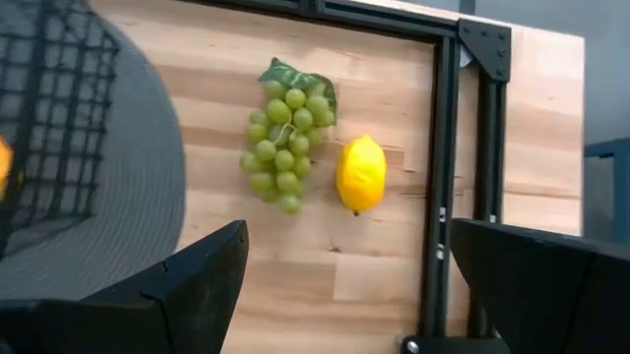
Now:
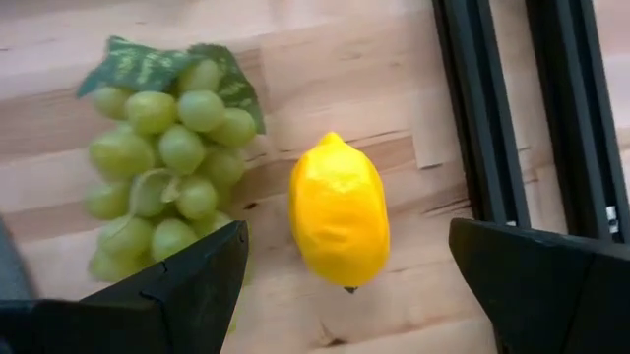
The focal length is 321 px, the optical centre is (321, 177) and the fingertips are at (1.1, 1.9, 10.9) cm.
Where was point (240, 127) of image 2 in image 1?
[328, 118]
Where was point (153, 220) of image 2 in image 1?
[277, 148]
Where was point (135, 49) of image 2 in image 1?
[291, 68]
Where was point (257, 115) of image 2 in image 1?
[335, 116]
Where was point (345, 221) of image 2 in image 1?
[367, 174]
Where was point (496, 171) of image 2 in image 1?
[441, 182]
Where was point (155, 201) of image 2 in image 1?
[286, 137]
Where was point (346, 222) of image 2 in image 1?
[368, 174]
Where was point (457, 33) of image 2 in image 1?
[439, 105]
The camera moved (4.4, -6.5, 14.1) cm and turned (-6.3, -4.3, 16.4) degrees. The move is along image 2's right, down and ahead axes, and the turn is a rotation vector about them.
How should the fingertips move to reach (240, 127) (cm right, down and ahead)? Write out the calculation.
In image 1: (328, 118)
Lens distortion: small
Without the rotation = (328, 118) rotated by (6.3, 4.3, -16.4) degrees = (330, 78)
Parallax in x = 330 − 240 = 90 px
Pixels from centre = 330 − 321 = 9 px
Depth = (focal length × move right − pixels from centre × move ahead) / parallax = (321 × 4.4 − 9 × 14.1) / 90 = (1412.4 − 126.9) / 90 = 1285.5 / 90 = 14.3 cm
Right of the camera = (x − centre x) × depth / focal length = (240 − 321) × 14.3 / 321 = -3.6 cm
Down from the camera = (y − centre y) × depth / focal length = (127 − 177) × 14.3 / 321 = -2.2 cm
From the fingertips = (right, down, depth) − fingertips = (-3.6, -2.2, 14.3) − (1.1, 1.9, 10.9) = (-4.7, -4.1, 3.4) cm
If I closed now, would that point be between the fingertips? no
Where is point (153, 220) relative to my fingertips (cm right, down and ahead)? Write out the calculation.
In image 1: (277, 148)
Lens distortion: small
Without the rotation = (277, 148) rotated by (6.3, 4.3, -16.4) degrees = (289, 123)
Parallax in x = 289 − 153 = 136 px
Pixels from centre = 289 − 321 = -32 px
Depth = (focal length × move right − pixels from centre × move ahead) / parallax = (321 × 4.4 − (-32) × 14.1) / 136 = (1412.4 − (-451.2)) / 136 = 1863.6 / 136 = 13.7 cm
Right of the camera = (x − centre x) × depth / focal length = (153 − 321) × 13.7 / 321 = -7.2 cm
Down from the camera = (y − centre y) × depth / focal length = (220 − 177) × 13.7 / 321 = 1.8 cm
From the fingertips = (right, down, depth) − fingertips = (-7.2, 1.8, 13.7) − (1.1, 1.9, 10.9) = (-8.3, -0.1, 2.8) cm
If I closed now, would that point be between the fingertips? no
